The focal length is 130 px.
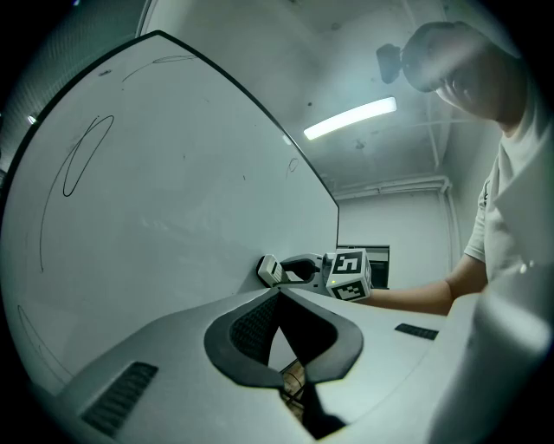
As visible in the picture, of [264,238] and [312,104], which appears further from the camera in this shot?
[312,104]

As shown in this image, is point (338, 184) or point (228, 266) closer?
point (228, 266)

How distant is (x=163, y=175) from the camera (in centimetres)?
15.9

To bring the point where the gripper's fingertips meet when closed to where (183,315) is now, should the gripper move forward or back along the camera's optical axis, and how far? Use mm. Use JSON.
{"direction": "back", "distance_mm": 54}

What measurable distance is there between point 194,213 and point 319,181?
600 millimetres

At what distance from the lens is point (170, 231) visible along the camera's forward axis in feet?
0.554

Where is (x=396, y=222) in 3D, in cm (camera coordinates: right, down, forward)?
(230.2, 1.5, 202.3)

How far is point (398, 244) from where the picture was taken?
6.189 feet

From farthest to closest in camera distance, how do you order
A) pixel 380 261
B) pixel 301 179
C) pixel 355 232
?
pixel 355 232
pixel 380 261
pixel 301 179

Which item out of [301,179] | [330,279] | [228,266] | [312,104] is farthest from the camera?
[312,104]

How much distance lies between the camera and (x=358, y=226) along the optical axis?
2.507 m

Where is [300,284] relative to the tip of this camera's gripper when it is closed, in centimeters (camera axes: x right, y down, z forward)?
(4.0, 7.5, 13.9)

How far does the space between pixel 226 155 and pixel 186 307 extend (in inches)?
11.75

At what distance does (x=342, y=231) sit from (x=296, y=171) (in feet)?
8.742

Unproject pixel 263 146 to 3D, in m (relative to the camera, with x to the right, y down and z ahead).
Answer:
(-0.038, -0.211, 0.335)

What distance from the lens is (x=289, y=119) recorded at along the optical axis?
6.824 feet

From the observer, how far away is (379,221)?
2.250 metres

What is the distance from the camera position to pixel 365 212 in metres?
2.485

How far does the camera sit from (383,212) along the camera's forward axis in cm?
223.3

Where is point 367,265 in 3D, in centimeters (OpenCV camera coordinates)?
(16.2, 7.9, 20.1)

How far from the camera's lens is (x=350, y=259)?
0.719 ft

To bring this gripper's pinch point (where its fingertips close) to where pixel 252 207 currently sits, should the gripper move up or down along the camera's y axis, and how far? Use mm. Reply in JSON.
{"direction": "up", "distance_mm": 86}

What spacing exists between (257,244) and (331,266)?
0.173 metres

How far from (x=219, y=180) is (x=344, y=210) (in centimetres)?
306.8

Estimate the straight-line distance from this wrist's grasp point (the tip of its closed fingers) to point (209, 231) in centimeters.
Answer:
17.4

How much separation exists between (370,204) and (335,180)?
0.957 m
